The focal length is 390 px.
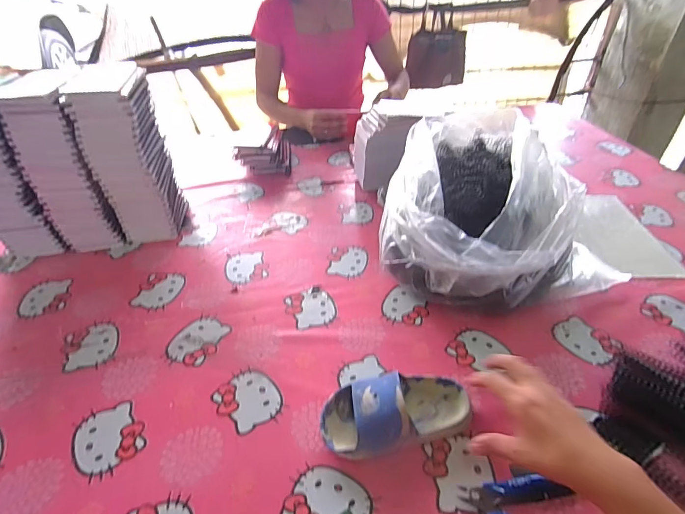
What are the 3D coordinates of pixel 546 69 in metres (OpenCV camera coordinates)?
(1.015, -0.933, 1.889)

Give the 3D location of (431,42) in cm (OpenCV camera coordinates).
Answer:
(37.3, -90.1, 160.1)

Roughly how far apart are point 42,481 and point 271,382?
260mm

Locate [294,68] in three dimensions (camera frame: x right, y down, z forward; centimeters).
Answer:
(-15.7, -62.5, 127.5)

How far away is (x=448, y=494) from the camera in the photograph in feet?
1.378

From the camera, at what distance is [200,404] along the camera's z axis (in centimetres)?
50.7

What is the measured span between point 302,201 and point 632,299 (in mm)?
628

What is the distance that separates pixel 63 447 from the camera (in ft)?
1.548

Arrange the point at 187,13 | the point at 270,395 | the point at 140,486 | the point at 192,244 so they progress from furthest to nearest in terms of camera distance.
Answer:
the point at 187,13
the point at 192,244
the point at 270,395
the point at 140,486

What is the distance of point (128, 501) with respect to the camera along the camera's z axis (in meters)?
0.428

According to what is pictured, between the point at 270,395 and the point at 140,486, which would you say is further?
the point at 270,395

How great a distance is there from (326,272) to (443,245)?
0.755 feet

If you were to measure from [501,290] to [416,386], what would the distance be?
0.190 meters

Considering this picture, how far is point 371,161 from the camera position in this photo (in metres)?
0.815

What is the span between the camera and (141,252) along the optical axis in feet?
2.417

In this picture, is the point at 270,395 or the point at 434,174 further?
the point at 434,174

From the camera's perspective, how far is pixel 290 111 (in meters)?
1.204

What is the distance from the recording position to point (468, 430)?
466 millimetres

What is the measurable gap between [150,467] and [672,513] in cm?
49.1

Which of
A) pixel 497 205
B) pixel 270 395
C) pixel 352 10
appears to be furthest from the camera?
pixel 352 10

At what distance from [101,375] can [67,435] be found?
0.269 feet

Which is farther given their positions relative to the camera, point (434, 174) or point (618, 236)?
point (618, 236)

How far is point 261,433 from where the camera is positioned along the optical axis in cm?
47.9
